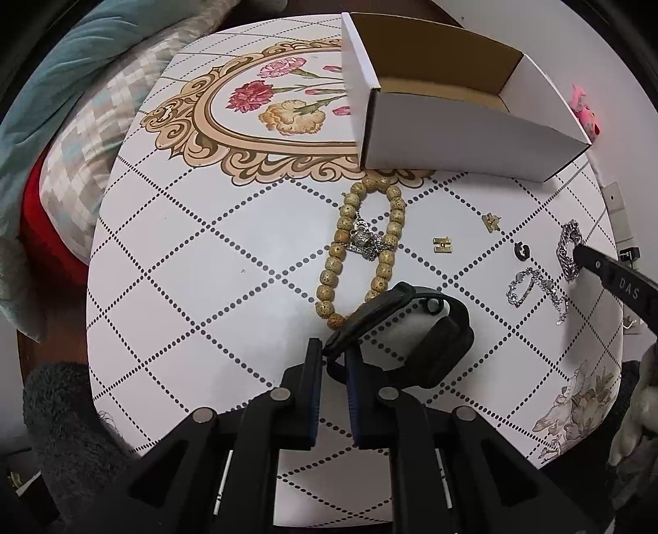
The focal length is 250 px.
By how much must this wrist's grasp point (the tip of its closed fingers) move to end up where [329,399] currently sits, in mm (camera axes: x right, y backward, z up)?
(-1, -7, -36)

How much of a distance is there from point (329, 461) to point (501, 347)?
0.136 metres

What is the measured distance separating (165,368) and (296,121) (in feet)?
0.679

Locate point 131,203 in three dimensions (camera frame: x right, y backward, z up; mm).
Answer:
(-173, -161, 66)

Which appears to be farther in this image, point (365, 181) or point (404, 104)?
point (365, 181)

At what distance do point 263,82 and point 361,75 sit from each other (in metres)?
0.141

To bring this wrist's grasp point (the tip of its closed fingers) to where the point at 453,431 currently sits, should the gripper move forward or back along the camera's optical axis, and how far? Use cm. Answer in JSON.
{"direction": "back", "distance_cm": 7.2}

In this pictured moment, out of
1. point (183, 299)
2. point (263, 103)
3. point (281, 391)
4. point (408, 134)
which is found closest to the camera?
point (281, 391)

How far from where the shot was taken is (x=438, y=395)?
5.36 inches

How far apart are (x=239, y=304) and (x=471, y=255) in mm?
153

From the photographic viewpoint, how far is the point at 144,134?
17.4 cm

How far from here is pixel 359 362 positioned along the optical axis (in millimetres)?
98

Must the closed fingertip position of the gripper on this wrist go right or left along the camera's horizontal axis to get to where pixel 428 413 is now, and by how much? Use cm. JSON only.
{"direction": "right", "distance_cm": 3.2}

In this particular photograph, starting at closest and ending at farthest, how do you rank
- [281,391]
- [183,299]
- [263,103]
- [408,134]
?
[281,391] < [408,134] < [183,299] < [263,103]

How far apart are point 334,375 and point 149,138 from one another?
270 millimetres

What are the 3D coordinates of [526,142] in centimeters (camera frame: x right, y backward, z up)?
(13.0, -11.1, 9.1)

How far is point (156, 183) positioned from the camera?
16.3 centimetres

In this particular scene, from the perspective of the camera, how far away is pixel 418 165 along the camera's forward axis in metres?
0.155

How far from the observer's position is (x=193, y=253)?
0.152 metres

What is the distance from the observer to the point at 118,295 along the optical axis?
148 mm

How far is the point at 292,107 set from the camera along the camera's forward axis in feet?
0.561

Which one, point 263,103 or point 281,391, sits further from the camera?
point 263,103

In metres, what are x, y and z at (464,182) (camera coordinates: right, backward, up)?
(0.098, -0.158, 0.071)

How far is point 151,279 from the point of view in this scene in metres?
0.150

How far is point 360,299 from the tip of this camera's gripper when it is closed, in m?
0.033

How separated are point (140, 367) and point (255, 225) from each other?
13.8 centimetres

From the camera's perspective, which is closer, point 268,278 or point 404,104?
point 404,104
